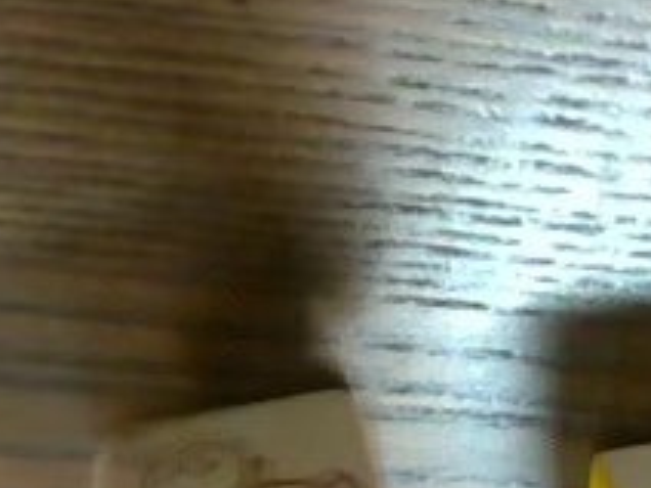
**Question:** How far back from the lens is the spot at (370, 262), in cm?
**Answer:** about 10.0 cm

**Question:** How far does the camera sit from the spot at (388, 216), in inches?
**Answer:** about 3.8 in

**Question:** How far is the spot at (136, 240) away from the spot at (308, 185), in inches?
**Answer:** about 0.7 in

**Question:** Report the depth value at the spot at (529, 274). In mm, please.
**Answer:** about 104 mm

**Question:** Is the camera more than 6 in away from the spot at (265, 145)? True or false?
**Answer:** false

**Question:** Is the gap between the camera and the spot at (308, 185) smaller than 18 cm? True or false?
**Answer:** true

